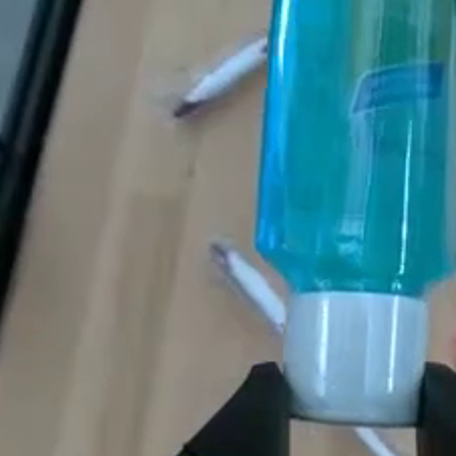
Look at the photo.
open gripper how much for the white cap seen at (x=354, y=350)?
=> 0.8 in
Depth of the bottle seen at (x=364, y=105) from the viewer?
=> 3.9 in
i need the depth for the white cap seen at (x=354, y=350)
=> 3.8 in
